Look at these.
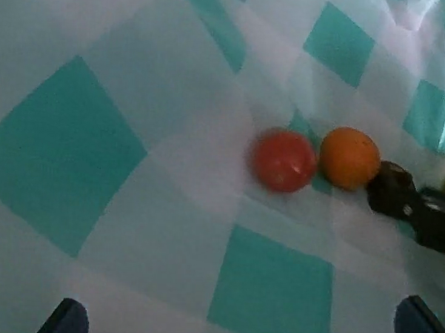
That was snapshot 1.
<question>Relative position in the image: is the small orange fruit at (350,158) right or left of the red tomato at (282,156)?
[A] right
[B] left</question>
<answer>A</answer>
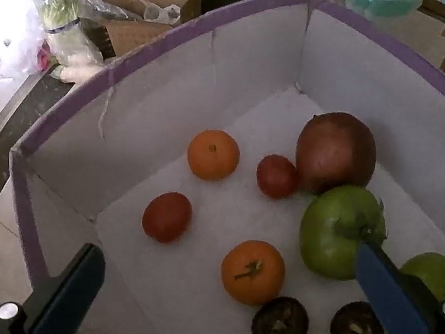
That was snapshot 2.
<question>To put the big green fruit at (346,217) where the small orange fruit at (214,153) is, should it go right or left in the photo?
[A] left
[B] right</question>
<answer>A</answer>
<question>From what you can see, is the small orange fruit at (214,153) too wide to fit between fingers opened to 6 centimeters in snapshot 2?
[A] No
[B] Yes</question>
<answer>A</answer>
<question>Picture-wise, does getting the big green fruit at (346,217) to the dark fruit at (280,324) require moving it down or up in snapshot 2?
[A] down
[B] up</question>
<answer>A</answer>
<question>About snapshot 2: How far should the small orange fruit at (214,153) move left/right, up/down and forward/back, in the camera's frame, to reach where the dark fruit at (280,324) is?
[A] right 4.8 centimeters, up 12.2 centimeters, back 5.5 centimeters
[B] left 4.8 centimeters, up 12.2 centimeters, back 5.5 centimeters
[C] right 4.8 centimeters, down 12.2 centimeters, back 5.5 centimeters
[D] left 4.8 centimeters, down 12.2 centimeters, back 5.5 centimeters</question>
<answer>C</answer>
